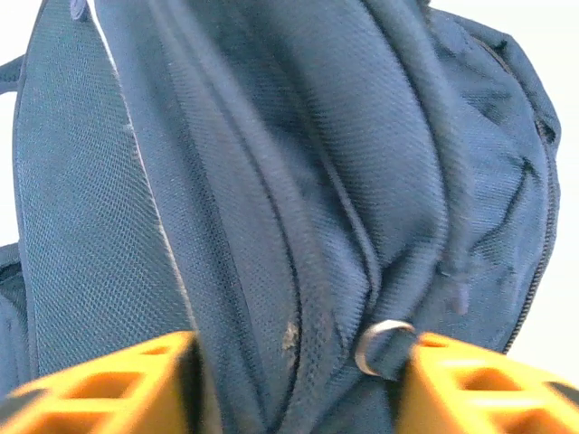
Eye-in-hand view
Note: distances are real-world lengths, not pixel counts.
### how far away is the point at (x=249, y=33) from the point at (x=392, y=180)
About 1.7 inches.

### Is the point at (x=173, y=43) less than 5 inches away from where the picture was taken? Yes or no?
yes

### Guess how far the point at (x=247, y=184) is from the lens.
The camera is 2.8 inches from the point at (x=247, y=184).

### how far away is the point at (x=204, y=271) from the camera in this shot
3.0 inches.

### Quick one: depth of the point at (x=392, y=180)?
Somewhere near 2.8 inches.

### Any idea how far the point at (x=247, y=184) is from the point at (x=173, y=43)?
About 1.5 inches, straight-line.

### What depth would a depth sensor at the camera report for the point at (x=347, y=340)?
Approximately 2.7 inches.

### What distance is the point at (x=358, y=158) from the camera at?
It's 2.8 inches away.

